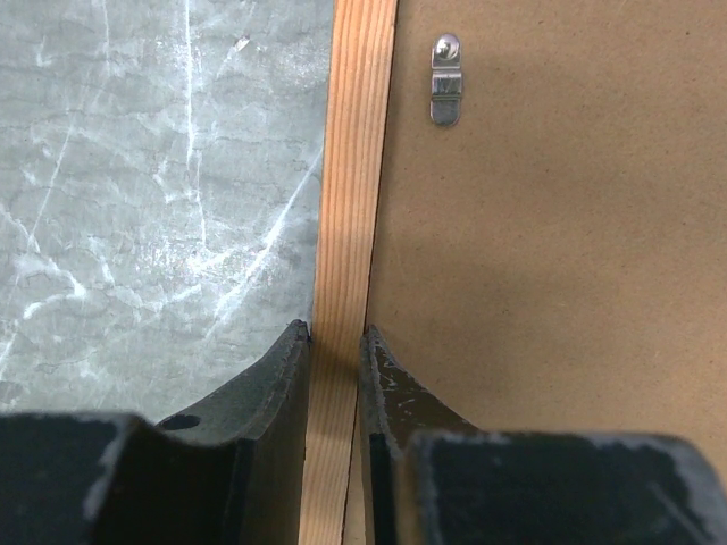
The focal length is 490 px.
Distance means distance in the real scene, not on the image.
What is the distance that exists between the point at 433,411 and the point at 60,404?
0.149 metres

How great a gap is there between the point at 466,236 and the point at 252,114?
0.071m

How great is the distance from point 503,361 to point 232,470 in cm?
12.1

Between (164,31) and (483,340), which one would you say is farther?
(483,340)

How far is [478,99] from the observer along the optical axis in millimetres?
133

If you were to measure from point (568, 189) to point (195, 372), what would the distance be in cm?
13.2

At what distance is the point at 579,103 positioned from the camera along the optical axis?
132mm

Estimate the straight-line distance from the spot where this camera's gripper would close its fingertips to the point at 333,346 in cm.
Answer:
0.5

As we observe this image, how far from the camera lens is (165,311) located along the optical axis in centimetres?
15.9

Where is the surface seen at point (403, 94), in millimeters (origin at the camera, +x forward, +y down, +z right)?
(133, -48, 11)

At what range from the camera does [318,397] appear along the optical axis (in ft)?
0.519

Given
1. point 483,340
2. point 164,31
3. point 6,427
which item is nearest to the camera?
point 6,427

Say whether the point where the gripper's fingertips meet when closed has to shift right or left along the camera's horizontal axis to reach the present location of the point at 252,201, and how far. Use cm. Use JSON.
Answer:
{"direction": "left", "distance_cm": 2.6}

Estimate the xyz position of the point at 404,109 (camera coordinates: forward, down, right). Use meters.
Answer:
(0.134, -0.044, 0.011)

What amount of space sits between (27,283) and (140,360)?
43 mm

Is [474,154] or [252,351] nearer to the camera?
[474,154]

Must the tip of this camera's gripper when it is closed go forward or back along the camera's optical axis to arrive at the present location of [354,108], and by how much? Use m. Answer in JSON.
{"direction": "back", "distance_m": 0.020}

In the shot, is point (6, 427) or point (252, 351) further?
point (252, 351)

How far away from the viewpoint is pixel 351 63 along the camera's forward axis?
12.6cm

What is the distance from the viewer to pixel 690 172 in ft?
0.449

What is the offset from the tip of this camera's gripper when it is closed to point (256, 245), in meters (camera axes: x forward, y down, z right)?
(0.003, -0.027, -0.026)

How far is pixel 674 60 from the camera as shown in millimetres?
128

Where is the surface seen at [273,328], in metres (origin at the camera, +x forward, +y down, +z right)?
(0.161, 0.018, -0.030)

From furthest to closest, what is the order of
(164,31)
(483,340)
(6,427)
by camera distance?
(483,340), (164,31), (6,427)

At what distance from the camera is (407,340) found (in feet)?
0.510

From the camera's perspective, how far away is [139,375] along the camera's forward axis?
16.6 centimetres

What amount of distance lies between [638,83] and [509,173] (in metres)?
0.040
